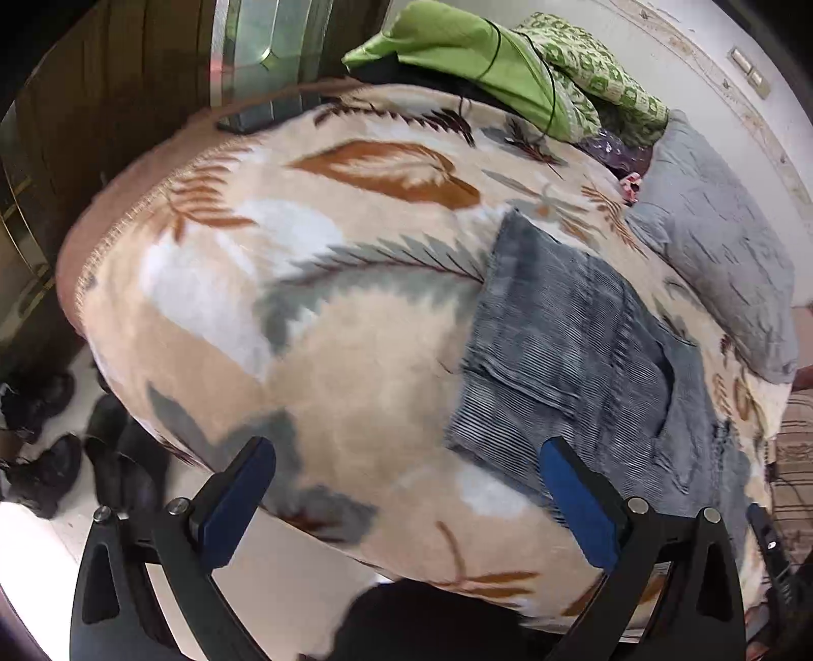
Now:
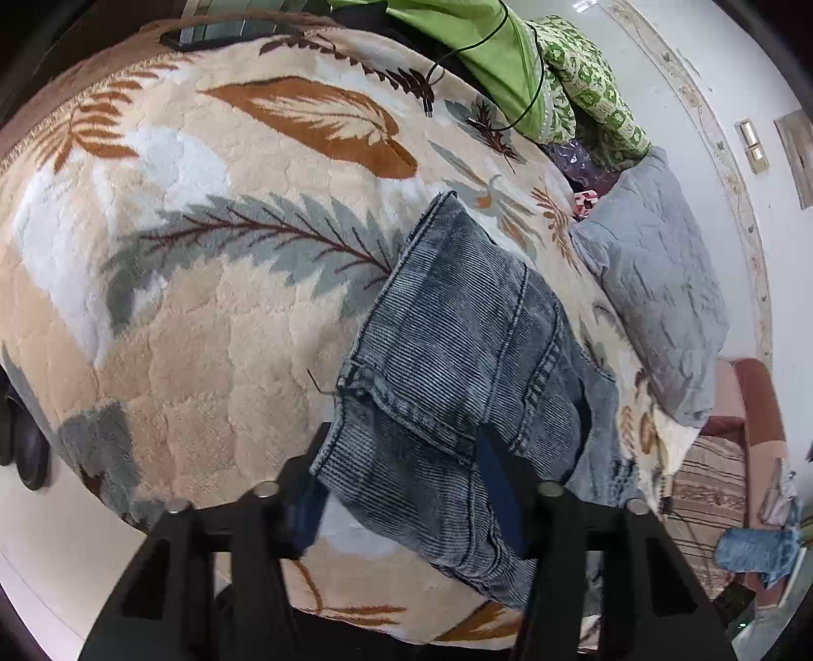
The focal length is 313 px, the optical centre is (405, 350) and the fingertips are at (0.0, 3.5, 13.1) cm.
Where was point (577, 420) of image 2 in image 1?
[662, 376]
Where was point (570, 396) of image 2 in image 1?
[650, 356]
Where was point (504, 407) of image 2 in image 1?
[595, 368]
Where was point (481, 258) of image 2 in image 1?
[551, 256]
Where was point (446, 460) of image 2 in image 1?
[554, 413]
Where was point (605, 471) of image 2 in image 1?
[704, 434]
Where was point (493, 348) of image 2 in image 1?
[576, 323]
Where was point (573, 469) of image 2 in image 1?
[665, 419]
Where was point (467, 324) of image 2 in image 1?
[551, 308]
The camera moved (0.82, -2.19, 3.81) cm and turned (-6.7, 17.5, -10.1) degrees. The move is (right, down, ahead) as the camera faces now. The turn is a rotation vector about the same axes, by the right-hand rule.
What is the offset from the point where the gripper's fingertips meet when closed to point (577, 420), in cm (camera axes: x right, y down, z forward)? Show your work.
Match in image 1: (662, 376)
Lens distortion: too large to triangulate
Depth ≈ 17.3 cm
Right of the camera ≈ 10.9 cm
Down from the camera ≈ 4.4 cm
From the fingertips = (right, down, depth) − fingertips = (10.9, 4.4, 17.3) − (0.0, 3.5, 13.1) = (10.9, 0.9, 4.2) cm
Is that point where the fingertips would close? no
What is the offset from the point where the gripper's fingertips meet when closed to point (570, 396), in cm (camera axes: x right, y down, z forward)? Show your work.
Match in image 1: (650, 356)
Lens distortion: too large to triangulate
Depth ≈ 17.7 cm
Right of the camera ≈ 10.5 cm
Down from the camera ≈ 2.9 cm
From the fingertips = (right, down, depth) − fingertips = (10.5, 2.9, 17.7) − (0.0, 3.5, 13.1) = (10.5, -0.6, 4.6) cm
Is that point where the fingertips would close? no
